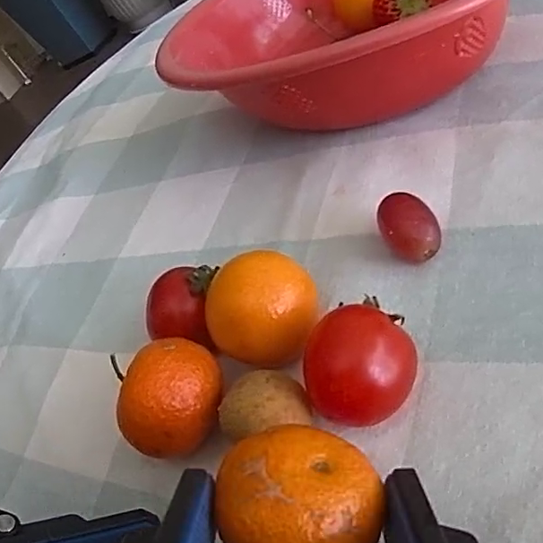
**Question:** Would you say the large red tomato at (360, 365) is wider than 1 centimetre?
**Answer:** yes

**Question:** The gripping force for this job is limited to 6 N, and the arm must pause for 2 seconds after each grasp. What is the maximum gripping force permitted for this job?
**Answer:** 6 N.

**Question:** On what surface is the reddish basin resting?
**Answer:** The basin is resting on a table covered with a checked cloth.

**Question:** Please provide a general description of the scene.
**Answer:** A table covered with a checked cloth holds a cluster of orange and red fruits, a small brownish fruit and a separate oval red fruit. A reddish basin containing more fruit stands towards the back. Dark gripper jaws are visible at the bottom edge, on either side of an orange fruit.

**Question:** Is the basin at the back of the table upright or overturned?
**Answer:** Upright.

